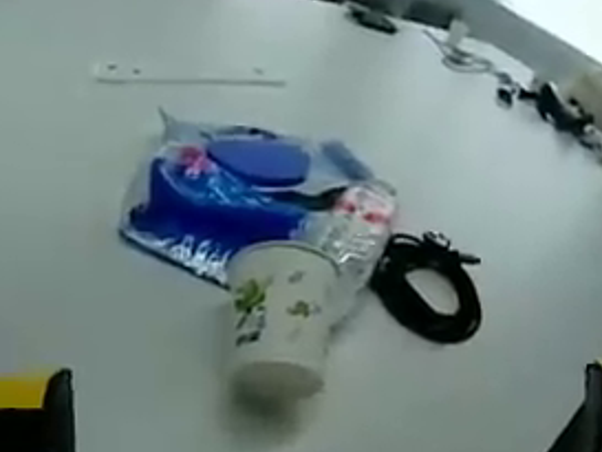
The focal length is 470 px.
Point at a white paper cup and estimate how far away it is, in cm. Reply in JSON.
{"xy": [281, 281], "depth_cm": 26.8}
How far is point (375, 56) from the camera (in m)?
1.019
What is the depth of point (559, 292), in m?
0.472
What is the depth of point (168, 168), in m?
0.357
